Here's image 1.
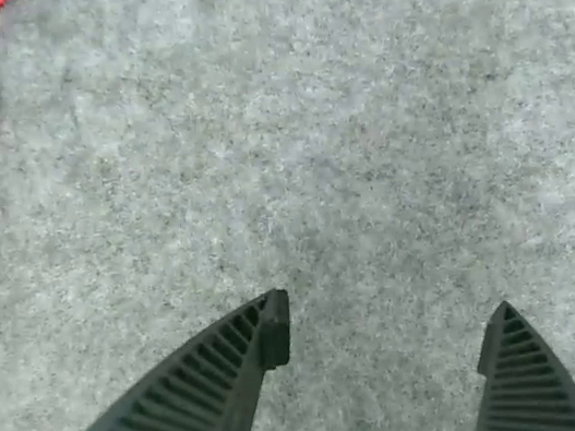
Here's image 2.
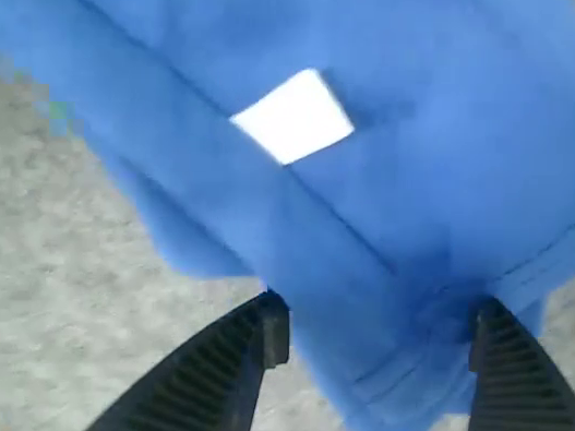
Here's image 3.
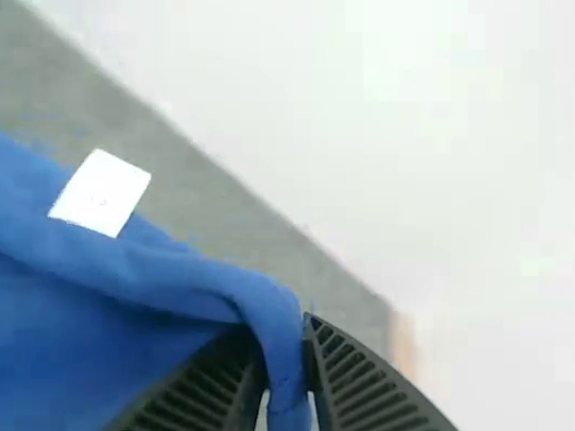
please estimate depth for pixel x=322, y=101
Approx. 49.5 centimeters
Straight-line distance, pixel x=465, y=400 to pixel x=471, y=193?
Approx. 23.9 centimeters
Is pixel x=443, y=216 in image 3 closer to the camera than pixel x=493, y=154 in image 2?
No
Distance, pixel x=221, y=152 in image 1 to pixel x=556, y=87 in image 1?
Approx. 11.7 centimeters
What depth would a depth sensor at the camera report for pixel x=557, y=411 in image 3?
Approx. 48.1 centimeters
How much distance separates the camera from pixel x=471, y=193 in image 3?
Approx. 53.9 centimeters
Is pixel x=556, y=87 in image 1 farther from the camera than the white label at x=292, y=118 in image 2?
Yes
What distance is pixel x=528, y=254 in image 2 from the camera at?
Approx. 13.6 centimeters
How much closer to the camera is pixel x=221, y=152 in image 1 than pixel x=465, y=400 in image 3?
39.1 centimeters
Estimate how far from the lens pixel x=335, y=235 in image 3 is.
Approx. 61.7 centimeters
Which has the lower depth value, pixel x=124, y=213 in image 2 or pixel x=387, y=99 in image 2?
Pixel x=387, y=99 in image 2
